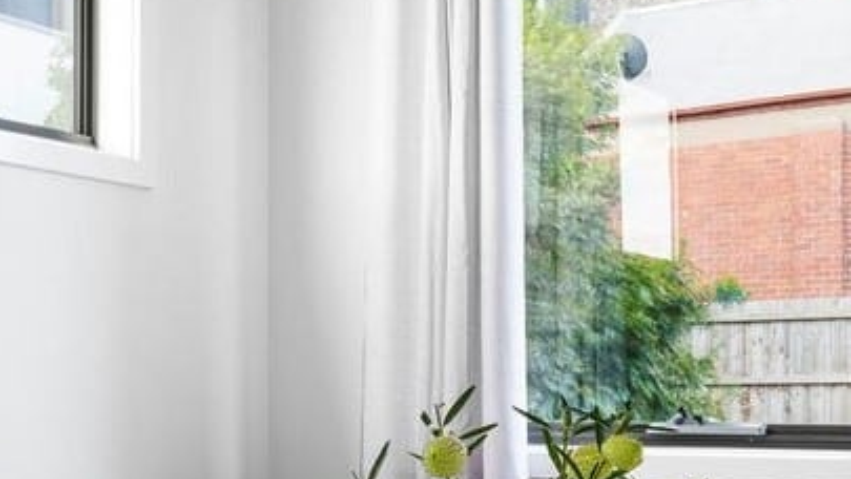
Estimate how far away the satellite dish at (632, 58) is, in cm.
354.1
